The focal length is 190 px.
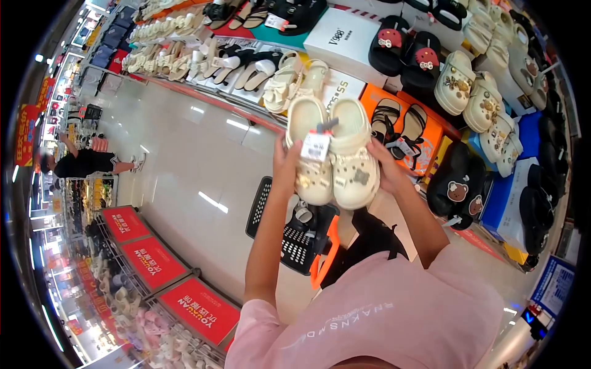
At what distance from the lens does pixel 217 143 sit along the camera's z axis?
188.8 centimetres

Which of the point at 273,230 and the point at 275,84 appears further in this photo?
the point at 275,84

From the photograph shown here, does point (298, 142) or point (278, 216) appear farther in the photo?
point (278, 216)

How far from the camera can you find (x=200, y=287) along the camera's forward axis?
1.578 metres

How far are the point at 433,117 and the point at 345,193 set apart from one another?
1.656 ft

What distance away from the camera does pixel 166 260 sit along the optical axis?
160.3cm

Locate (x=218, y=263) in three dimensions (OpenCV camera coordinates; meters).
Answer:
(-0.844, 0.851, 1.802)

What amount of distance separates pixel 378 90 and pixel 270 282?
2.239 ft

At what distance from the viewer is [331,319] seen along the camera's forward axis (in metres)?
0.244

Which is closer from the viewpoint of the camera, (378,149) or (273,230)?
(378,149)

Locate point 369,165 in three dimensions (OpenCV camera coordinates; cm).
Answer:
(14.7, -4.1, 35.9)

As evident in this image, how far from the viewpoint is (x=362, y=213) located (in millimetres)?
1329

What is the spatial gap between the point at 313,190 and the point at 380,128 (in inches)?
14.43

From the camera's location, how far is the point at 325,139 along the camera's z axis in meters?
0.350

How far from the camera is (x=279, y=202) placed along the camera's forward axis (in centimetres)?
38.4

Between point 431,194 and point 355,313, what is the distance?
1.605 feet

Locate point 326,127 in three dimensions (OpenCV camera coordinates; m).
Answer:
(0.059, -0.115, 0.362)

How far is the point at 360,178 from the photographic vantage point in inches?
13.69

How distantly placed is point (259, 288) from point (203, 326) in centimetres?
145.9

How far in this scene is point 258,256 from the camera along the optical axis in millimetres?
387

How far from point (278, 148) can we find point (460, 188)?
546 millimetres
